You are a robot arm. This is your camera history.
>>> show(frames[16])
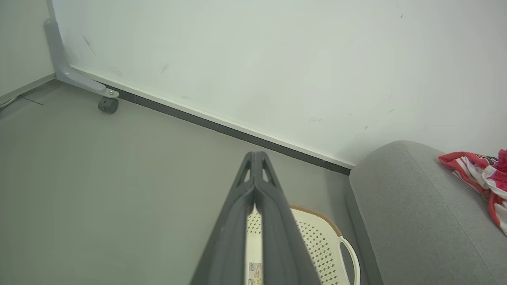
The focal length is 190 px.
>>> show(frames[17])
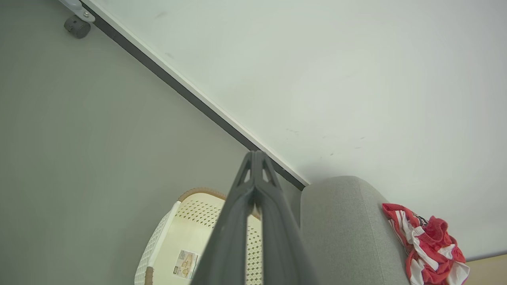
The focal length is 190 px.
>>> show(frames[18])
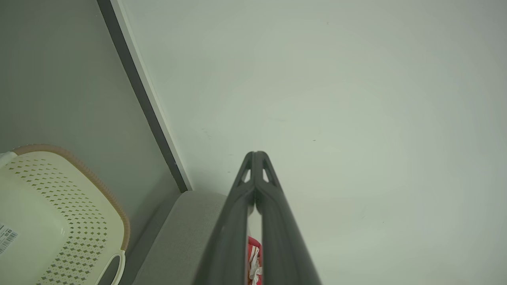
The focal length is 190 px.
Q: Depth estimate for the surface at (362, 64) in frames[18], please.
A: About 47.8 cm from the camera.
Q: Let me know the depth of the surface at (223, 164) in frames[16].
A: It's about 67.9 cm away.
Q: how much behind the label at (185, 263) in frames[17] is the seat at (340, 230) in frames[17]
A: 7.1 cm farther.
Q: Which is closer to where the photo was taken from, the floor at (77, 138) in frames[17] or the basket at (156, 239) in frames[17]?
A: the basket
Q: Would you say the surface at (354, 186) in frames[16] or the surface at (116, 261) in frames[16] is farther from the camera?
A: The surface at (354, 186) in frames[16], I'd say.
